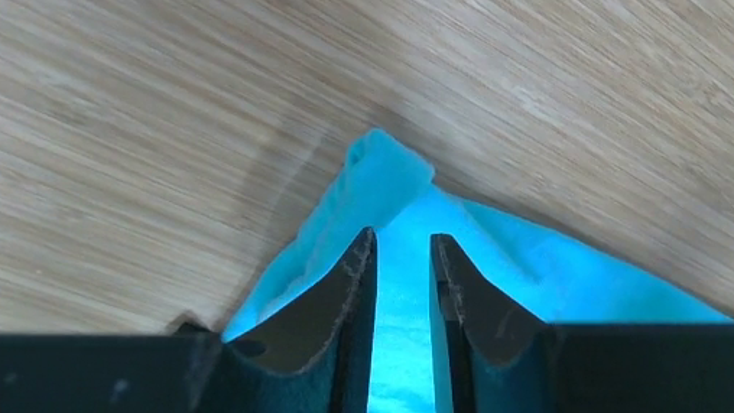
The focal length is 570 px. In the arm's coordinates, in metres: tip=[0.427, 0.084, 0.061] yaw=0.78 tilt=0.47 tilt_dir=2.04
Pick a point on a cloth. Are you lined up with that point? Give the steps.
Cloth: pixel (564, 279)
Going straight down, the gripper lands at: (396, 209)
Error right in the picture ≈ 0.066 m
Error up in the picture ≈ -0.046 m
Picture right, in the arm's axes = (cos(yaw), sin(yaw)) = (cos(0.78), sin(0.78)) = (0.711, 0.703)
Picture up, in the arm's axes = (-sin(yaw), cos(yaw)) = (-0.703, 0.711)
Move = error right * picture right + error up * picture up = 0.066 * (0.711, 0.703) + (-0.046) * (-0.703, 0.711) = (0.079, 0.014) m
Goal = tip + move = (0.427, 0.084) + (0.079, 0.014) = (0.506, 0.098) m
Length of the move = sqrt(0.079^2 + 0.014^2) = 0.080 m
Lined up (within 0.02 m)? 0.080 >= 0.02, so no
